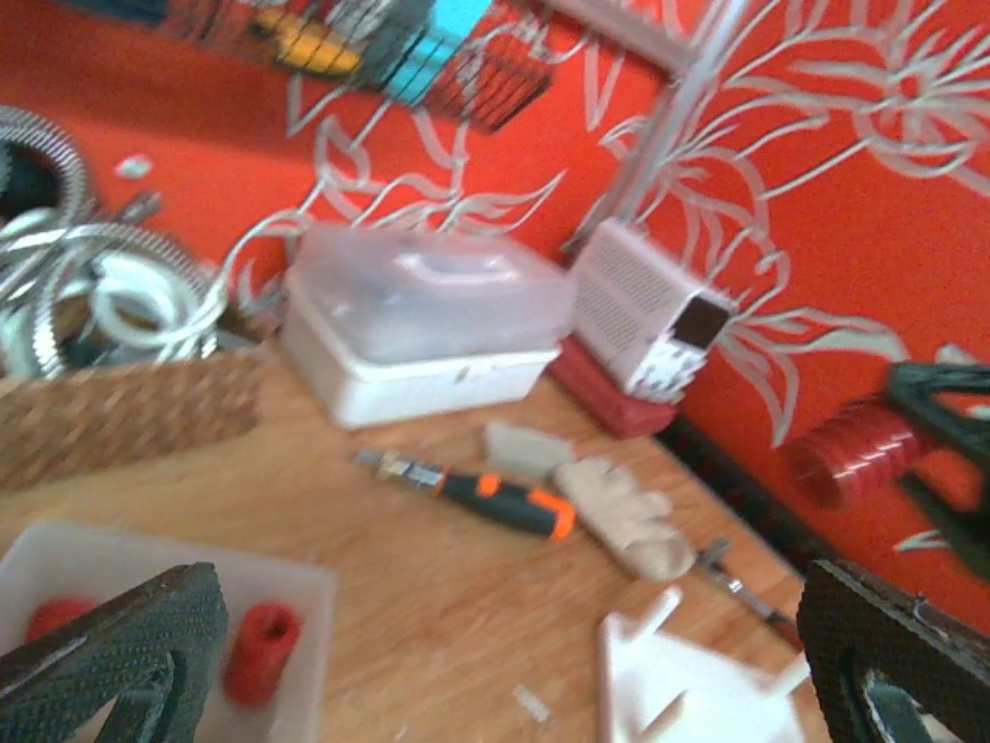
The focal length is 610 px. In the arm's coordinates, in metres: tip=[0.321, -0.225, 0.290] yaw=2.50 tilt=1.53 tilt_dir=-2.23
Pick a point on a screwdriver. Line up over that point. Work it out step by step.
Screwdriver: pixel (528, 510)
Going straight down, the gripper lands: below the image
Error right in the image ≈ 0.113 m
Error up in the image ≈ 0.319 m
Image right, in the arm's axes = (cos(yaw), sin(yaw)) = (cos(2.50), sin(2.50)) = (-0.801, 0.598)
Image up, in the arm's axes = (-sin(yaw), cos(yaw)) = (-0.598, -0.801)
Move = error right × image right + error up × image up = 0.113 × (-0.801, 0.598) + 0.319 × (-0.598, -0.801) = (-0.281, -0.188) m
Target = tip + move = (0.321, -0.225) + (-0.281, -0.188) = (0.040, -0.413) m
Length of the move = √((-0.281)² + (-0.188)²) = 0.338 m
Lined up before the move (within 0.02 m)? 0.338 ≥ 0.02, so no
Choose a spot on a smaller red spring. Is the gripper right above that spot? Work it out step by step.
Smaller red spring: pixel (860, 449)
Going straight down, the gripper lands: below the image
Error right in the image ≈ 0.126 m
Error up in the image ≈ 0.099 m
Image right, in the arm's axes = (cos(yaw), sin(yaw)) = (cos(2.50), sin(2.50)) = (-0.801, 0.598)
Image up, in the arm's axes = (-sin(yaw), cos(yaw)) = (-0.598, -0.801)
Move = error right × image right + error up × image up = 0.126 × (-0.801, 0.598) + 0.099 × (-0.598, -0.801) = (-0.160, -0.004) m
Target = tip + move = (0.321, -0.225) + (-0.160, -0.004) = (0.161, -0.229) m
Length of the move = √((-0.160)² + (-0.004)²) = 0.160 m
Lined up (within 0.02 m)? 0.160 ≥ 0.02, so no
